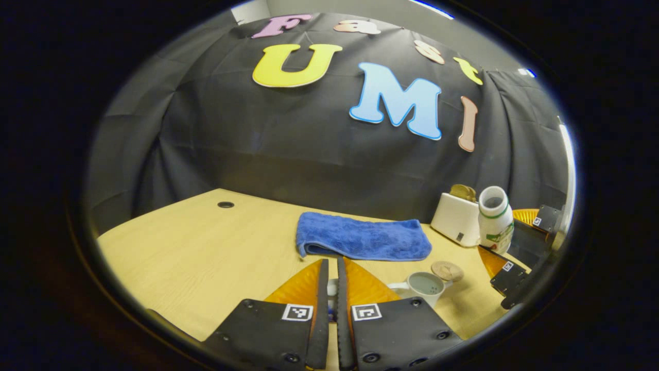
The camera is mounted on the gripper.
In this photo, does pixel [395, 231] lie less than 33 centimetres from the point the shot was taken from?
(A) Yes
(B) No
(B) No
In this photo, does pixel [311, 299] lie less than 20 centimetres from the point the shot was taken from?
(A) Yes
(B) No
(A) Yes
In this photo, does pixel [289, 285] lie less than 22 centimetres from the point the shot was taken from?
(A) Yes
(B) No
(A) Yes
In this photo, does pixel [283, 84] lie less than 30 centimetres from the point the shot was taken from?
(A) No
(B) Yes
(A) No
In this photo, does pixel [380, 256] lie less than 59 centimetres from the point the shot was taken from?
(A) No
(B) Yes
(B) Yes
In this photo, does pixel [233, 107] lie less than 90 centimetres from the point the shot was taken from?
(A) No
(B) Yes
(B) Yes
